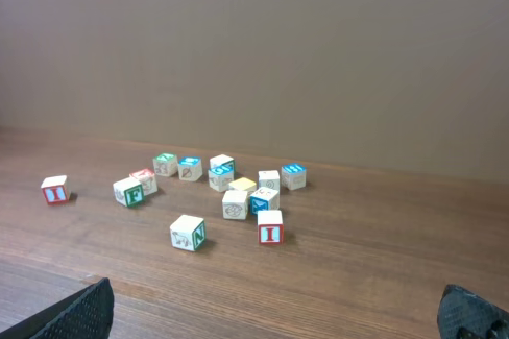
(1) If the pale apple-marked cube at 236,199 tows the green-edged neighbour cube at 127,188 behind it, which way is the pair heading in the image, right or left?
Solution: right
(2) If the pale apple-marked cube at 236,199 is towed to the left on screen, is it being pulled toward the green-edged neighbour cube at 127,188?
Solution: yes
